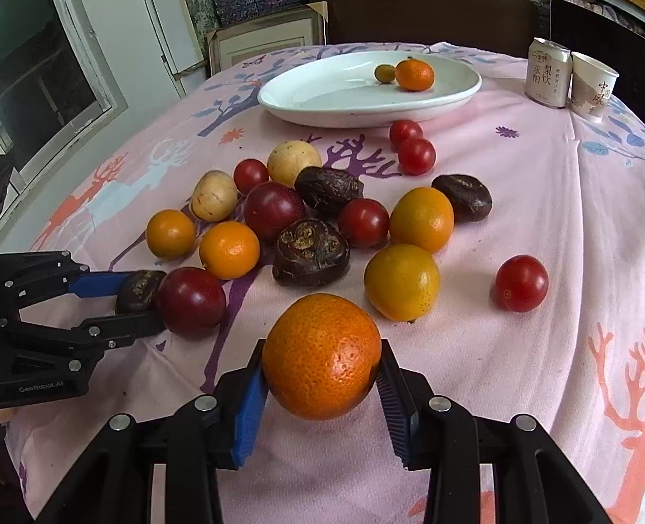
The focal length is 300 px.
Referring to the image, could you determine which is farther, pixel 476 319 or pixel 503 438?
pixel 476 319

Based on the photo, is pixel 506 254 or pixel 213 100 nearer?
pixel 506 254

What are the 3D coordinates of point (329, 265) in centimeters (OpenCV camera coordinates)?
(0.4, 0.2, 15.9)

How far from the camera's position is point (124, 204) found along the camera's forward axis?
0.281 meters

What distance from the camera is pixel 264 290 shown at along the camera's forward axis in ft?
0.573

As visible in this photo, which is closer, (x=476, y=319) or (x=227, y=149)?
(x=476, y=319)

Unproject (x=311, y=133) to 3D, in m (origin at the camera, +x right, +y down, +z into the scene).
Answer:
(-0.011, -0.128, 0.278)

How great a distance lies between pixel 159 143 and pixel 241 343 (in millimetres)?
353

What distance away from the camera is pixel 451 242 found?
0.557ft

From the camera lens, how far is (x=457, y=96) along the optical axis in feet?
0.684

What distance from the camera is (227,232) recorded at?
17.0cm

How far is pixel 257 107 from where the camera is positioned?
360mm

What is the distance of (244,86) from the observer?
44.3cm

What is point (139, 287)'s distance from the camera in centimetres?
16.9

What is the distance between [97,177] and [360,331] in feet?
1.533

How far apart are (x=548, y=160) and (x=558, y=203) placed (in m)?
0.062

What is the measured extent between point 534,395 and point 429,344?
6.1 cm

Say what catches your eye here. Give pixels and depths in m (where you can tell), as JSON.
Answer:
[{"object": "small tangerine", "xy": [414, 74], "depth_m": 0.270}, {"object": "large orange", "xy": [321, 356], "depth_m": 0.089}, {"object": "little greenish-yellow fruit", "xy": [385, 74], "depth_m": 0.315}, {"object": "paper cup", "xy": [592, 87]}, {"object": "white oval plate", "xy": [322, 102]}]
